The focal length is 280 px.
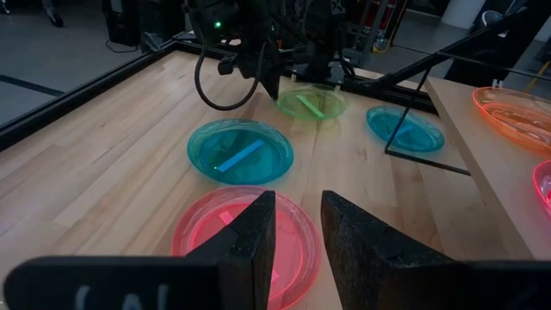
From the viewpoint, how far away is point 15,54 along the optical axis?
2.323 m

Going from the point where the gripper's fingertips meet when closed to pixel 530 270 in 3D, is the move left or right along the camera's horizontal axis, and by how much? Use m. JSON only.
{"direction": "right", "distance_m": 0.022}

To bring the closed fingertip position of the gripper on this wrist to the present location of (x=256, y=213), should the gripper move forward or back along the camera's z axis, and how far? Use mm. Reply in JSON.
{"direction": "back", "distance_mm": 26}

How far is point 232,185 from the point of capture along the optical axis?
36.6cm

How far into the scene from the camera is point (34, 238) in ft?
0.881

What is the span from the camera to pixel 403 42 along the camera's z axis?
406.9 centimetres

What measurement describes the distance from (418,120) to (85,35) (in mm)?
3444

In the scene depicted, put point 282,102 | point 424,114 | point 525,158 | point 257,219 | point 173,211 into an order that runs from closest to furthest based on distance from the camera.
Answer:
1. point 257,219
2. point 525,158
3. point 173,211
4. point 282,102
5. point 424,114

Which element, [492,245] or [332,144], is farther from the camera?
[332,144]

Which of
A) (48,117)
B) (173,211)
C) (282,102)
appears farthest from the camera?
(282,102)

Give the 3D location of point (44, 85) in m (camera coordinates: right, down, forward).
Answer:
(-1.723, -0.532, 2.038)

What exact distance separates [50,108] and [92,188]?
0.595 feet

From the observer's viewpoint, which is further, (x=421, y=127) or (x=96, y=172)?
(x=421, y=127)

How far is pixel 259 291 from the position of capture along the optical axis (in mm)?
66

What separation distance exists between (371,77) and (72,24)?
3621 millimetres

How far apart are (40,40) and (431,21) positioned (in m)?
6.050

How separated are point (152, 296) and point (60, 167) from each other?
0.397m

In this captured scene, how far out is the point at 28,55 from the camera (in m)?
2.359

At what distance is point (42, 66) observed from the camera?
2242mm

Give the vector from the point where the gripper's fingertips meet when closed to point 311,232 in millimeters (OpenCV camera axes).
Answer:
(30, 69, 221)

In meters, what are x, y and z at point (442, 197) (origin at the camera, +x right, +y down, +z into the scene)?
(0.251, 0.061, 0.420)

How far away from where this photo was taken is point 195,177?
0.366m

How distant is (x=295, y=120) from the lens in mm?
523

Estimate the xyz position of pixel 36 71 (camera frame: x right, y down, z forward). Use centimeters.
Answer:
(-189.4, -67.4, 216.9)

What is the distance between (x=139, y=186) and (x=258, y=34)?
0.284m

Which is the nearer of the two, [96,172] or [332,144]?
[96,172]

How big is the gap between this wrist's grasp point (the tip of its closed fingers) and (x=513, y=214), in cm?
17.3
